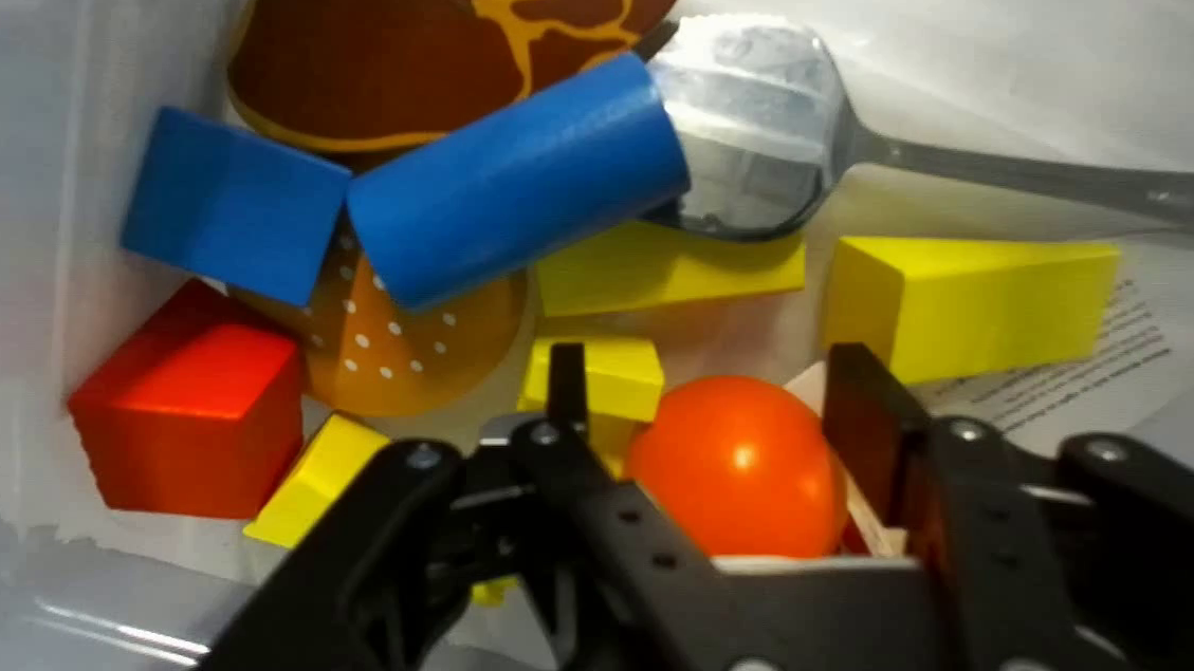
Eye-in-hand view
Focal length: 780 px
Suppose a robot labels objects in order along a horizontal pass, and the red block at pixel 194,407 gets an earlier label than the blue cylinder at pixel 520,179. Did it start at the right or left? left
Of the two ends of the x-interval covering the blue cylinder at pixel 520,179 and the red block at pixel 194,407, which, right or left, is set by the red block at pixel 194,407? left
